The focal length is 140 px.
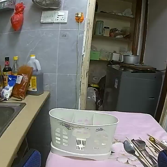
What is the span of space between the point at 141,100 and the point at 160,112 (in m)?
0.311

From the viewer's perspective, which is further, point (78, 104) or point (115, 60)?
point (115, 60)

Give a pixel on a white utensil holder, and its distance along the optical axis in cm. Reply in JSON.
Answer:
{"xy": [83, 131], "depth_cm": 34.2}

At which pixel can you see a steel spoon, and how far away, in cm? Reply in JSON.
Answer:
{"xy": [130, 149], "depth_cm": 40.3}

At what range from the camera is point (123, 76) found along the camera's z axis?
4.300ft

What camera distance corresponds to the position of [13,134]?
1.471ft

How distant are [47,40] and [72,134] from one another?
70.6 cm

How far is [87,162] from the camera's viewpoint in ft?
1.170

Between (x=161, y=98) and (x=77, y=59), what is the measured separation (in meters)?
0.799

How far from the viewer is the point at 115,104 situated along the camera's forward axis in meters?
1.426

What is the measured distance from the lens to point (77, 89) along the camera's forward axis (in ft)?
3.179

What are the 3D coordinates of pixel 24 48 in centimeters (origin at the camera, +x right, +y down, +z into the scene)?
(-40.3, -25.0, 88.4)

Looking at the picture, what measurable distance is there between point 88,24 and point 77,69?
0.305 meters

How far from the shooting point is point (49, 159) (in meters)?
0.362

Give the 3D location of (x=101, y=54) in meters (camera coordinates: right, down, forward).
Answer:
(0.279, -0.464, 2.190)

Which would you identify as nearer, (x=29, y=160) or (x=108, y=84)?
(x=29, y=160)

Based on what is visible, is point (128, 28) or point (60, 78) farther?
point (128, 28)

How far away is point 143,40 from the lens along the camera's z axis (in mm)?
1922

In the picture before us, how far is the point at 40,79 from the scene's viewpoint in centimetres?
86.5
